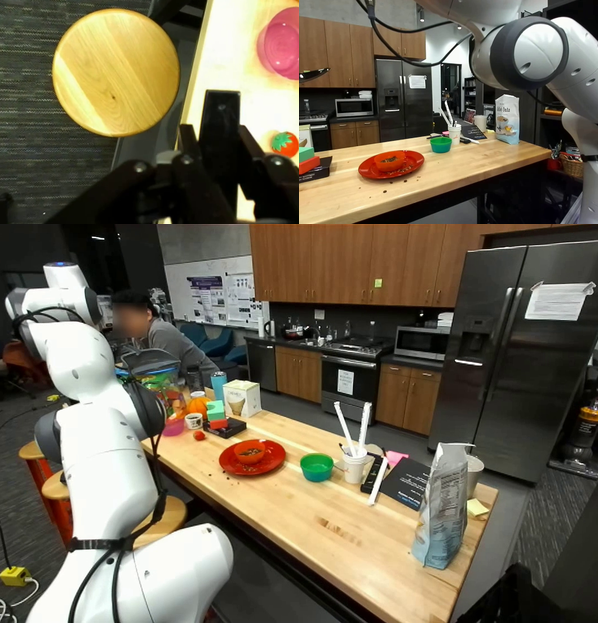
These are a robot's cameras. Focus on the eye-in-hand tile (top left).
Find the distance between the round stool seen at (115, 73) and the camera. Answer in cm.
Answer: 83.6
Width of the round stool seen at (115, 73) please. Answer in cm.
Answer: 33.6
